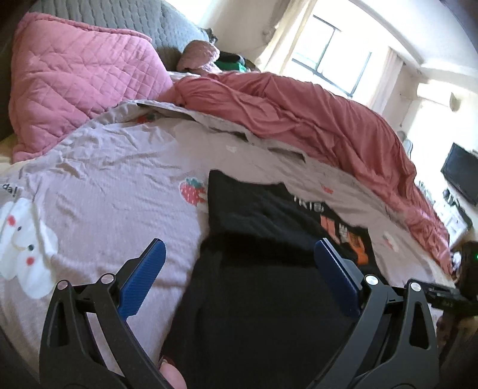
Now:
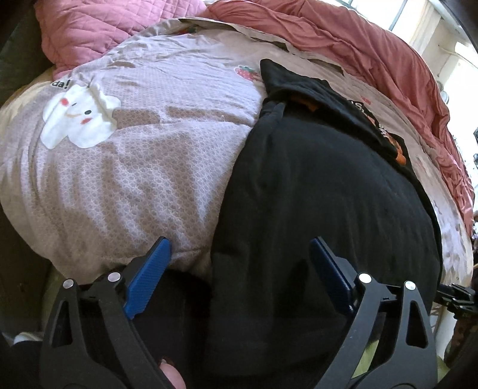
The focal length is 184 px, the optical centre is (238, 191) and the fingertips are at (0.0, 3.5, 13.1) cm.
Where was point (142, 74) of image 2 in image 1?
[81, 196]
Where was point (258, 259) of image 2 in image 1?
out of view
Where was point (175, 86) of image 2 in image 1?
[110, 223]
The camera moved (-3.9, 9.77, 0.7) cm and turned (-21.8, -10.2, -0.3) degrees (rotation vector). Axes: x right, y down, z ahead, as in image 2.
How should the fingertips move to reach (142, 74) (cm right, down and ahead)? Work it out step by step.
Same point in image 1: (81, 196)
Lens distortion: too large to triangulate
Estimated depth ~ 19.7 cm
Right of the camera ~ -13.8 cm
Down from the camera ~ -16.6 cm
From the fingertips = (right, down, depth) - fingertips = (-13.8, -16.6, 19.7) - (0.0, 3.5, 13.1) = (-13.8, -20.1, 6.6) cm
Is that point where the fingertips would close? no
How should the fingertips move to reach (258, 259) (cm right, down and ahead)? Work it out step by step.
Same point in image 1: out of view, so can't triangulate
Estimated depth ~ 10.8 cm
Right of the camera ~ 1.2 cm
Down from the camera ~ 4.2 cm
From the fingertips = (right, down, depth) - fingertips = (1.2, 4.2, 10.8) - (0.0, 3.5, 13.1) = (1.2, 0.7, -2.3) cm
Is that point where the fingertips would close? yes
